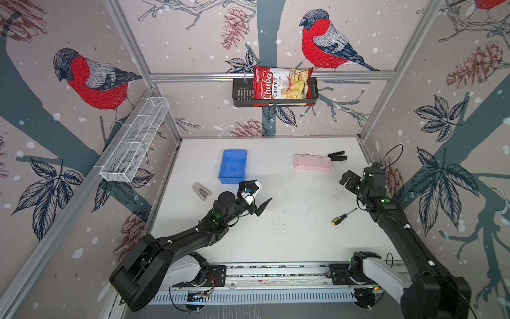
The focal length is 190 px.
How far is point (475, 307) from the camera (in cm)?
62.7
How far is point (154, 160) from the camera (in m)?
1.03
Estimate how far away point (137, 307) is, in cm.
40.6
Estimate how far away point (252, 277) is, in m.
0.76
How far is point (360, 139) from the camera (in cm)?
126.2
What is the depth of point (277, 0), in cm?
75.6
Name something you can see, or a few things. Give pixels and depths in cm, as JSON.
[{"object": "white wire mesh shelf", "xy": [136, 135], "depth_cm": 81.4}, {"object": "red cassava chips bag", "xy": [271, 82], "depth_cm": 88.5}]
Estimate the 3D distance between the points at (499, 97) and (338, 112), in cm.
64.8
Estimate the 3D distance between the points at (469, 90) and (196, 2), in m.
1.00
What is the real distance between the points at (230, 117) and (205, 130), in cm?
19.1
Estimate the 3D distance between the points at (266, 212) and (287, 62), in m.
0.72
